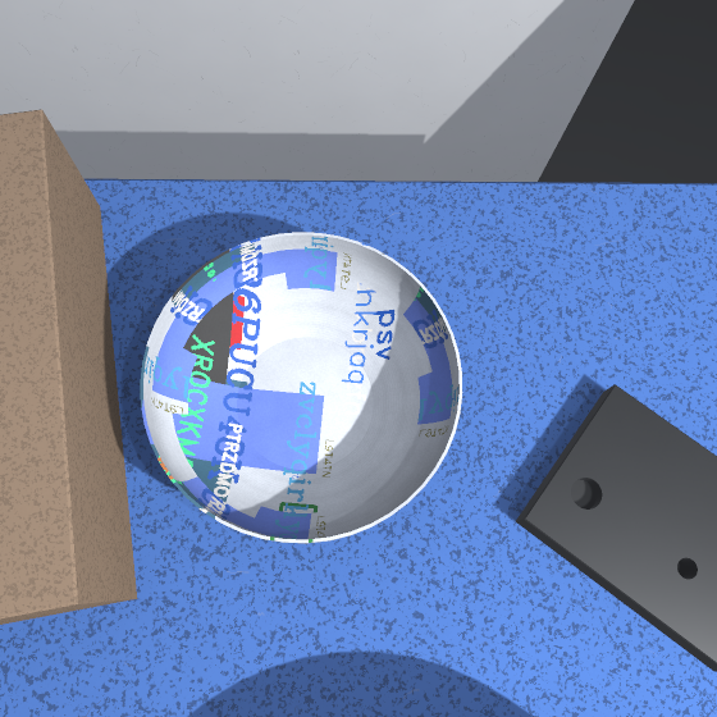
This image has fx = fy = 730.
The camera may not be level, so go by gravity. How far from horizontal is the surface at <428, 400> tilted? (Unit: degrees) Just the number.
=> 46
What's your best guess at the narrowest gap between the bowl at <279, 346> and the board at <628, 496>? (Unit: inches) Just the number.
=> 1.7
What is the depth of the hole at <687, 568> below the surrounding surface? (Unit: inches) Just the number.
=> 0.4
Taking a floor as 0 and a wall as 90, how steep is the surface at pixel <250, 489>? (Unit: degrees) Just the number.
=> 35
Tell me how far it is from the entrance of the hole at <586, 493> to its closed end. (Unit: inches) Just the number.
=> 0.3
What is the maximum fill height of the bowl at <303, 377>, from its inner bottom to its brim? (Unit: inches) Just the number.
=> 1.5
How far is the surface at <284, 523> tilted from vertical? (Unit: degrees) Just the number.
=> 39
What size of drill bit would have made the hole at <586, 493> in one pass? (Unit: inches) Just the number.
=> 0.5
